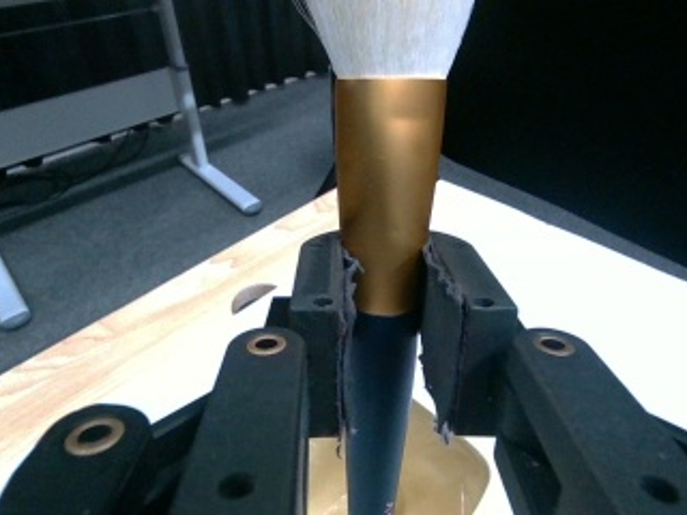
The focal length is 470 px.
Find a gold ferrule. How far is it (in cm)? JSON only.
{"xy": [387, 108], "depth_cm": 8.0}
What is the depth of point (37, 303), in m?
1.300
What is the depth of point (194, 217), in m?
1.600
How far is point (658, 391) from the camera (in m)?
0.310
